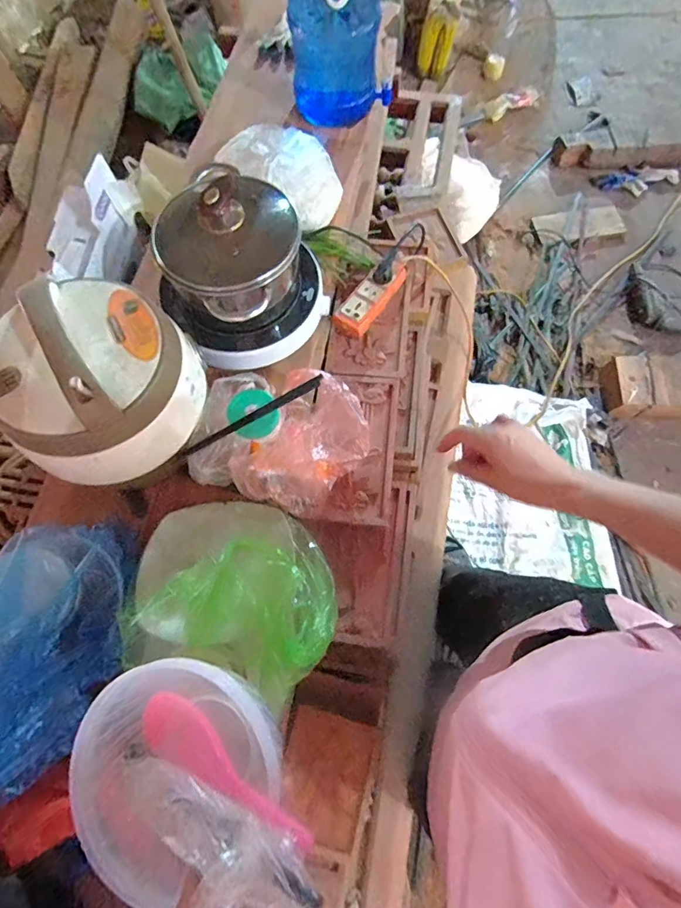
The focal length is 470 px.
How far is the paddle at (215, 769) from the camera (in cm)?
37.9
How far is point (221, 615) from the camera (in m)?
0.553
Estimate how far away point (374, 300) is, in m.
0.800
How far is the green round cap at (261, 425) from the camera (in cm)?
66.2
